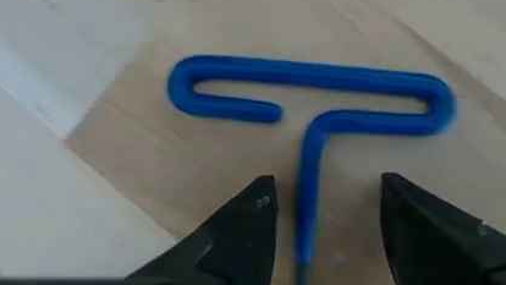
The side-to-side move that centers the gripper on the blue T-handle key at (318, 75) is 0.2 centimetres to the left.
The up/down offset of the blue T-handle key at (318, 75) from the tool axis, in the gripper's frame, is 2.9 centimetres up.
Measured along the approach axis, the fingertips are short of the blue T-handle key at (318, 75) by 1.3 centimetres.
